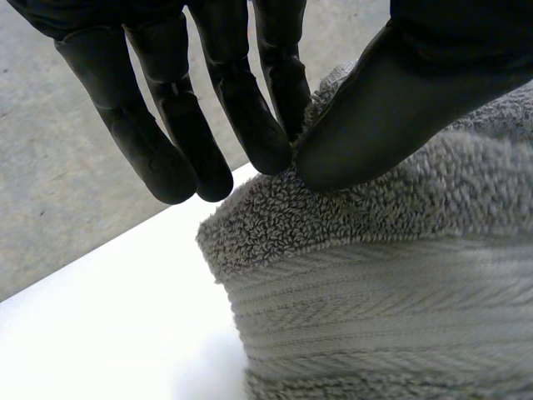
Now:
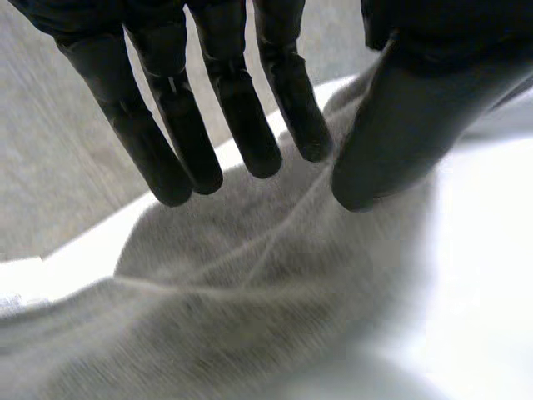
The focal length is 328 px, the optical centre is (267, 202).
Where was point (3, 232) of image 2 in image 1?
[69, 216]
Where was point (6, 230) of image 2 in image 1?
[72, 214]
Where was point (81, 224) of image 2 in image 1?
[138, 214]
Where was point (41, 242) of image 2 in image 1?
[101, 228]
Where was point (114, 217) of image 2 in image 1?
[170, 211]
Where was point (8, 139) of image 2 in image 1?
[82, 127]
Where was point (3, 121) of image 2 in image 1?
[79, 109]
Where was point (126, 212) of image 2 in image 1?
[182, 207]
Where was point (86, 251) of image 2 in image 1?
[144, 242]
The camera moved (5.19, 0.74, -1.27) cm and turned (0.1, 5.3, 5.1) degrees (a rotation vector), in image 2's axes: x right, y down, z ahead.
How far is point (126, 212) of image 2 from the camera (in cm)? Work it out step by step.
Match in image 1: (182, 207)
Lens distortion: small
With the camera's turn undone = (182, 207) rotated by (-0.1, -5.3, -5.1) degrees = (150, 217)
Disparity in x = 150 - 126 = 24 px
Pixels from centre = 150 - 267 = -117 px
Depth = (focal length · move right - pixels from centre · move ahead) / disparity = (328 · 5.19 - (-117) · (-1.27)) / 24 = (1702.32 - 148.59) / 24 = 1553.73 / 24 = 64.7 cm
